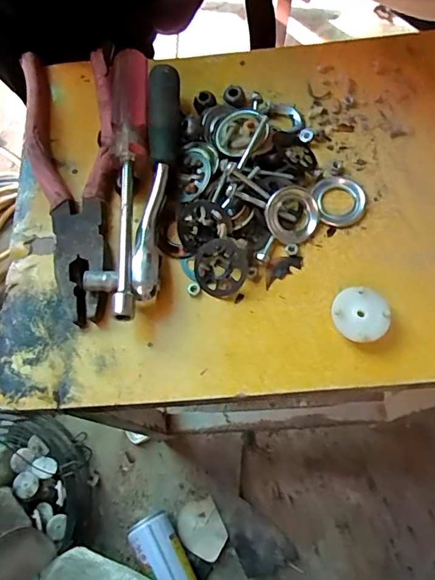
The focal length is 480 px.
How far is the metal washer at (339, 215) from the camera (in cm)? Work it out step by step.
Opposite edges: (313, 199), (367, 199)
Physical size: about 3.2 cm
Size in the image = 367 - 313 = 54 px
Depth = focal length * physical size / size in the image = 480 * 3.2 / 54 = 28.4 cm
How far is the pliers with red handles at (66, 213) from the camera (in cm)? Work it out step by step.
Opposite edges: (91, 58), (101, 317)
Physical size: about 16.1 cm
Size in the image = sqrt((101 - 91)^2 + (317 - 58)^2) = 259 px
Depth = focal length * physical size / size in the image = 480 * 16.1 / 259 = 29.8 cm
